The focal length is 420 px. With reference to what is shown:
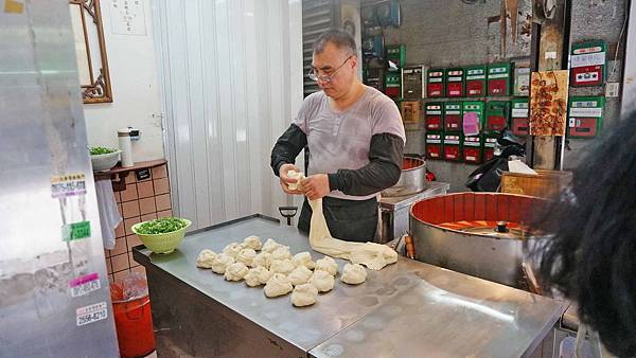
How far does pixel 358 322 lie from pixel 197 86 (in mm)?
2534

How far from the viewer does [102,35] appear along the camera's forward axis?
2.65 metres

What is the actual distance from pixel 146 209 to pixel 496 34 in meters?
3.44

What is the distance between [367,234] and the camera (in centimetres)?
206

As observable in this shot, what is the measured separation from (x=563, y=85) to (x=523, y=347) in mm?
1563

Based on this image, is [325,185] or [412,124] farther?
[412,124]

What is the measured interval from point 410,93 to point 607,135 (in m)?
4.20

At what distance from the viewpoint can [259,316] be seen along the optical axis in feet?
3.78

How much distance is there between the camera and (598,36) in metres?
3.33

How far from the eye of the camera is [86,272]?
6.33 ft

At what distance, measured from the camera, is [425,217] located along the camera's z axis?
1767 mm

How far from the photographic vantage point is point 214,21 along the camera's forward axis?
3.18 m

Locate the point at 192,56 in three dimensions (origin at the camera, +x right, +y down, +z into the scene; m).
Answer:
(-0.93, -0.91, 3.10)

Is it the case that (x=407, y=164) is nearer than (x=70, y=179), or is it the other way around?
(x=70, y=179)

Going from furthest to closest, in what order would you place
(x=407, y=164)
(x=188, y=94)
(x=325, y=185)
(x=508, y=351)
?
(x=407, y=164)
(x=188, y=94)
(x=325, y=185)
(x=508, y=351)

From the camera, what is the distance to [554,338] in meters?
1.17

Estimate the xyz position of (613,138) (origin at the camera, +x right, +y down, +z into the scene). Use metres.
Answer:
(0.35, -0.05, 0.49)

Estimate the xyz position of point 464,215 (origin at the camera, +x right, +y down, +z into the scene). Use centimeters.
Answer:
(64, 16, 182)

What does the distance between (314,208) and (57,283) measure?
119 cm

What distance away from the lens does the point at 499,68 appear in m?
3.90

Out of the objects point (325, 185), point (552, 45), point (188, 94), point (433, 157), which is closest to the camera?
point (325, 185)

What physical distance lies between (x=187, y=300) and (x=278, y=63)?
2.54 metres

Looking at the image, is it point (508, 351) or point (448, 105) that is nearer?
point (508, 351)
